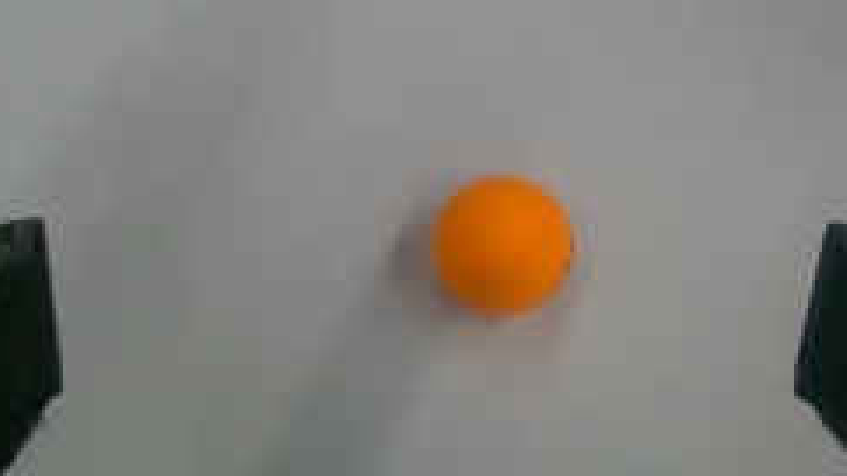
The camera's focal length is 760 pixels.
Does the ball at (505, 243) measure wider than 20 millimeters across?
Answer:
yes
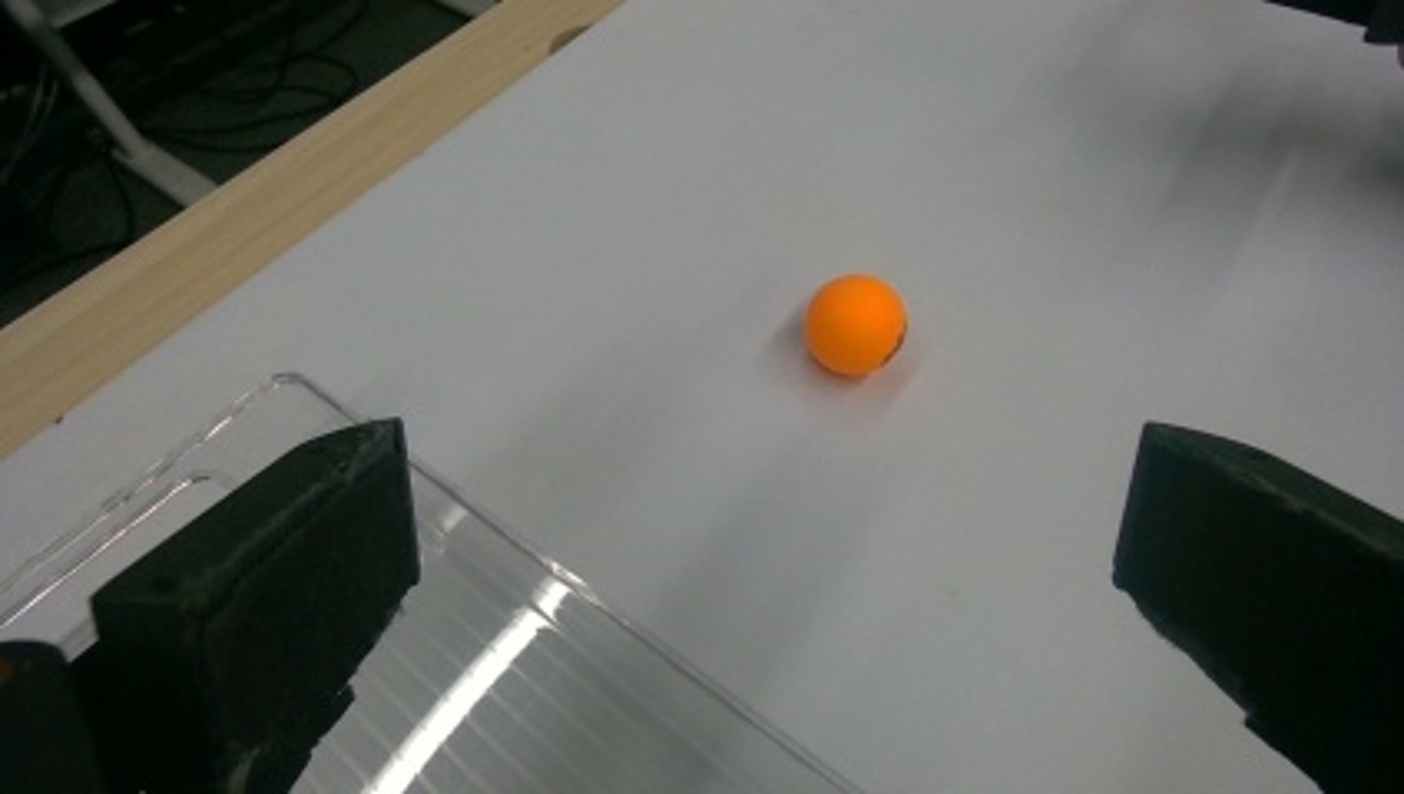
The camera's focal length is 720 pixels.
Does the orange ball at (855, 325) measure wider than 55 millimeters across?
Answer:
no
